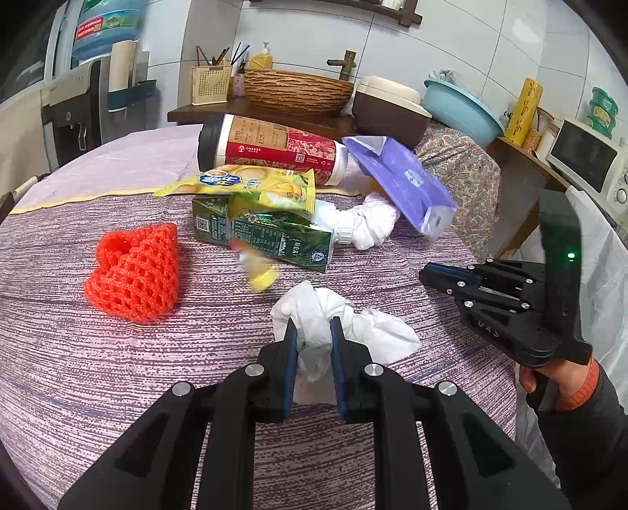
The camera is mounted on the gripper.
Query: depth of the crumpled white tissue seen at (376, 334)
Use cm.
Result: It's about 13.3 centimetres away.
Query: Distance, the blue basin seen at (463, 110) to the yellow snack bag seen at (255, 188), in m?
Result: Around 0.777 metres.
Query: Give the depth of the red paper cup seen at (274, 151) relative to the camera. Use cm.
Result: 25.1 centimetres, roughly.
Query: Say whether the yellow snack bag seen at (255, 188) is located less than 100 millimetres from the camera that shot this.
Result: no
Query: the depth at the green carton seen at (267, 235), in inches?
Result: Roughly 7.2 inches.
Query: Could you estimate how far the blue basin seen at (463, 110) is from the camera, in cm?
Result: 54.7 centimetres or so.
